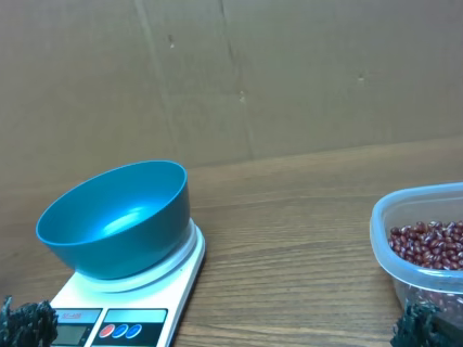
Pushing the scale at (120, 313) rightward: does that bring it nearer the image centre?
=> Yes
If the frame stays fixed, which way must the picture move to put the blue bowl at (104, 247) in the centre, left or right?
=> Right
